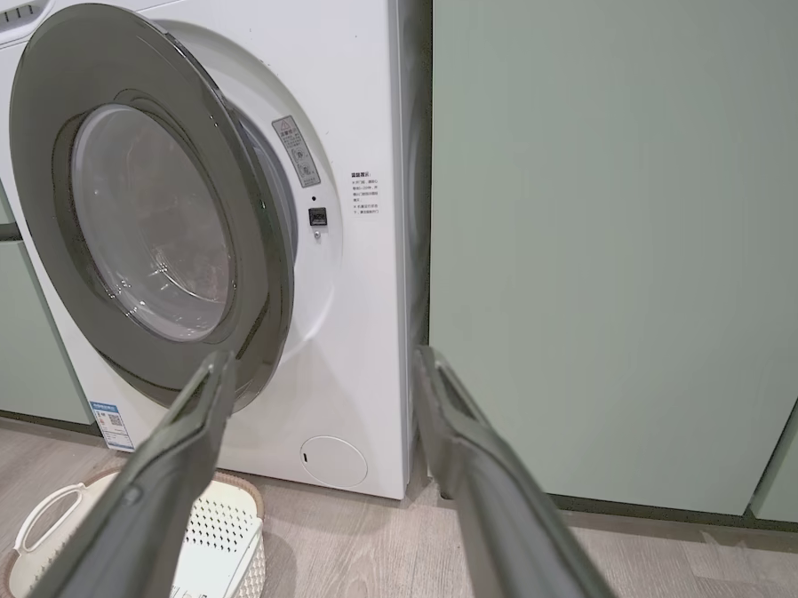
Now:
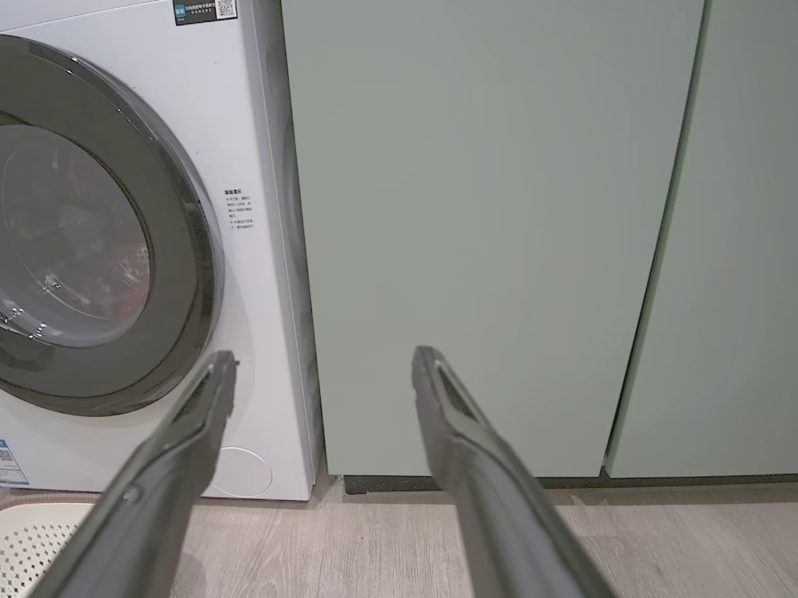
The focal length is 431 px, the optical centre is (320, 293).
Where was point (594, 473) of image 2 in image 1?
[738, 511]
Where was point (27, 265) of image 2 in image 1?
[148, 241]
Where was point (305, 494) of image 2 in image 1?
[399, 492]
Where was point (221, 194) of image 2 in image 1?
[347, 176]
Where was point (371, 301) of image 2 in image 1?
[498, 298]
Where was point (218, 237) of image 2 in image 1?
[338, 221]
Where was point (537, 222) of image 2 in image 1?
[709, 219]
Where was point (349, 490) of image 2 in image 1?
[446, 495]
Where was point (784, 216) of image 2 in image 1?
out of view
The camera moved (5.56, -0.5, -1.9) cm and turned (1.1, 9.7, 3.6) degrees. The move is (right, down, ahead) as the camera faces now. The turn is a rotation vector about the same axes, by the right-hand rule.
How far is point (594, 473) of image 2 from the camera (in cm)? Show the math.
In image 1: (738, 511)
Lens distortion: too large to triangulate
Depth by eye: about 63.4 cm
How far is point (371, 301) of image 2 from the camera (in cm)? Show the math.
In image 1: (498, 298)
Lens distortion: small
With the camera's turn undone = (498, 298) rotated by (-1.1, -9.7, -3.6) degrees = (418, 297)
Shift in x = 418 - 371 = 47 px
Pixels from centre = 418 - 320 = 98 px
Depth = (focal length * move right - pixels from centre * move ahead) / shift = (431 * 5.56 - 98 * (-1.9)) / 47 = (2396.36 - (-186.2)) / 47 = 2582.56 / 47 = 54.9 cm
